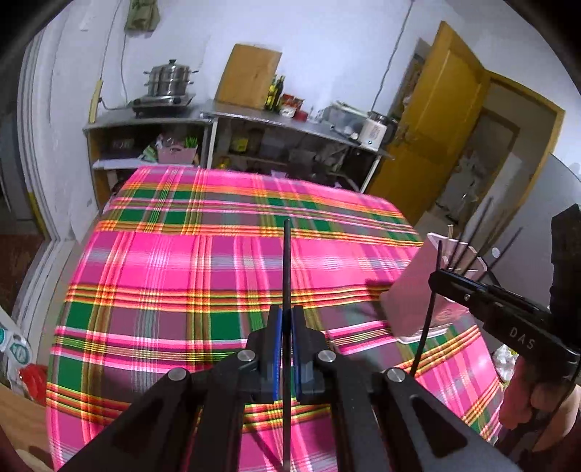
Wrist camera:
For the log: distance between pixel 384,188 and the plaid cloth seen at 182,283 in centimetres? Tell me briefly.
The straight-line distance between pixel 384,188 and the plaid cloth seen at 182,283 is 165.7 centimeters.
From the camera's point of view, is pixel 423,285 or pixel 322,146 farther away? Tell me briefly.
When pixel 322,146 and pixel 423,285 are compared by camera distance, the farther is pixel 322,146.
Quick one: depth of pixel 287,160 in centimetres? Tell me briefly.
The camera sees pixel 287,160 at a depth of 148.6 centimeters.
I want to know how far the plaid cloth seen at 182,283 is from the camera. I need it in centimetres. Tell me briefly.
The camera sees the plaid cloth seen at 182,283 at a depth of 26.2 centimeters.
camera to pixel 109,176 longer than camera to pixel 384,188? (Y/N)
N
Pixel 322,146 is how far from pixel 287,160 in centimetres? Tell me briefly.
distance from pixel 287,160 to pixel 322,146 is roughly 27.9 centimeters
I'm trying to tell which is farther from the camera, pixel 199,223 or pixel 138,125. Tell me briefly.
Seen from the camera, of pixel 199,223 and pixel 138,125 the further one is pixel 138,125.
